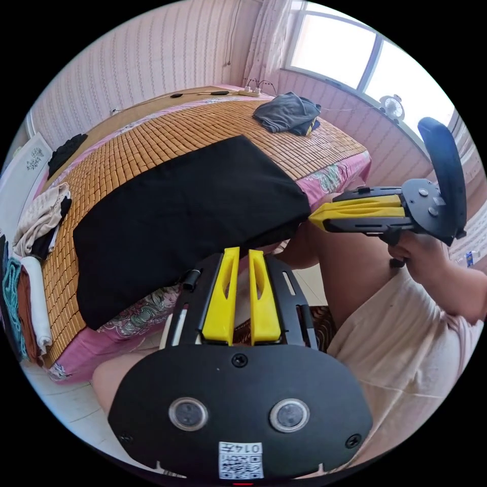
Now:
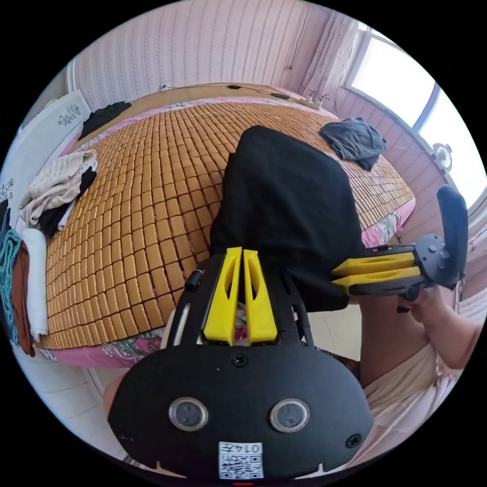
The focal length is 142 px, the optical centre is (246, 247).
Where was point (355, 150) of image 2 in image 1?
[286, 121]
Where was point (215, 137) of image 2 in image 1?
[158, 146]
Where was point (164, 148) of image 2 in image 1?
[119, 166]
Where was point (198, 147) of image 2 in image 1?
[145, 158]
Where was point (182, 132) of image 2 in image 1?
[132, 150]
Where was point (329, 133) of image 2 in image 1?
[260, 114]
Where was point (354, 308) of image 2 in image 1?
hidden
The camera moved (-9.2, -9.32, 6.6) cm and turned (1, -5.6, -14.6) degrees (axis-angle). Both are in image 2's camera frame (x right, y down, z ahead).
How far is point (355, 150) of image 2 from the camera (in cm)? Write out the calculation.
Same point in image 1: (286, 121)
Lens distortion: too large to triangulate
Estimated depth ≈ 40.6 cm
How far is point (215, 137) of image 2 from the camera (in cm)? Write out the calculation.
Same point in image 1: (158, 146)
Lens distortion: too large to triangulate
Estimated depth ≈ 35.6 cm
